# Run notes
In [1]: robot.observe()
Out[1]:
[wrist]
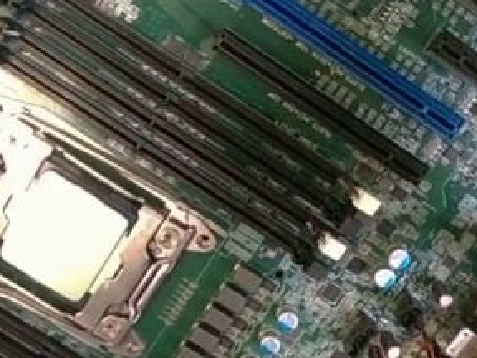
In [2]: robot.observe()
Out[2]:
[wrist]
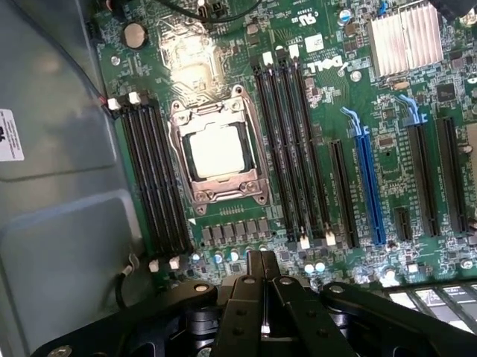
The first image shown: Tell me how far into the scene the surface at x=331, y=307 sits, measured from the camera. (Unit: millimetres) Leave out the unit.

259

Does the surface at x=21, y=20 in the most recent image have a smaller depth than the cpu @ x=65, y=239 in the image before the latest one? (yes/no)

Yes

